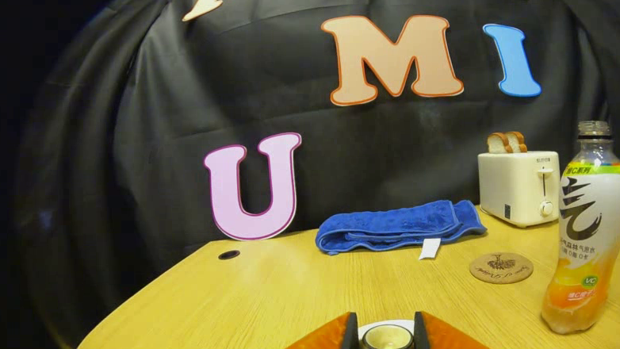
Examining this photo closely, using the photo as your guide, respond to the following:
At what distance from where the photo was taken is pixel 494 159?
43.2 centimetres

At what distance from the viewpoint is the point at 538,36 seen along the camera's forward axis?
1.490 ft

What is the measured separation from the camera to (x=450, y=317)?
0.180 meters

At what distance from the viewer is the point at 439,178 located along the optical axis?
59.2 centimetres

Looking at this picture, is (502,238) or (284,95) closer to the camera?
(502,238)

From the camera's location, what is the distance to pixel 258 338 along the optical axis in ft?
0.708

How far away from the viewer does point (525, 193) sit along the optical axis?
33.2 centimetres

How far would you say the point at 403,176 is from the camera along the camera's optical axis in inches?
24.14

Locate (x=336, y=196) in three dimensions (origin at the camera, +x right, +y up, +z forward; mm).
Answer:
(68, -64, 654)

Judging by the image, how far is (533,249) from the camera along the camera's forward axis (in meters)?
0.256

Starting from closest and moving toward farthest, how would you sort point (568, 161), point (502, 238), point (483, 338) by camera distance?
point (483, 338) < point (502, 238) < point (568, 161)

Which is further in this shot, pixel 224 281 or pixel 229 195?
pixel 229 195

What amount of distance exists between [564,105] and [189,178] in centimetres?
117.9

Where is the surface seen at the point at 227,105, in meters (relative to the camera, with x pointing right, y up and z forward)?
(-0.254, 0.229, 0.698)

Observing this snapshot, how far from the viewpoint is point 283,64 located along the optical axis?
24.92 inches

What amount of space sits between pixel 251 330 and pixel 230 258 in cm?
30.2

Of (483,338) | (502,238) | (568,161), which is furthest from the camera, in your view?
(568,161)

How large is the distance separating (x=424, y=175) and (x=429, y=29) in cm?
46.5

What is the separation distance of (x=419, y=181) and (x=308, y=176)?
287mm

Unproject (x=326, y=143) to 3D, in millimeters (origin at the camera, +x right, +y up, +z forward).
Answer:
(39, 90, 641)

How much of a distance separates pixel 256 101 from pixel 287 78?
0.359ft

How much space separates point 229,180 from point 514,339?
0.718 metres

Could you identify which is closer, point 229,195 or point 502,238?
point 502,238
